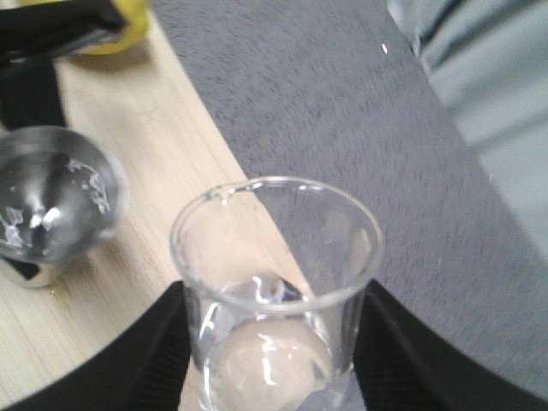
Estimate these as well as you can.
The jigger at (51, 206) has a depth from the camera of 14.6 cm.
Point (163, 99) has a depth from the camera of 31.4 cm.
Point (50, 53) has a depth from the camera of 17.1 cm.
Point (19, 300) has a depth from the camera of 23.2 cm.
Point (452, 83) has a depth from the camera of 51.3 cm.
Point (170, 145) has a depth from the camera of 30.6 cm.
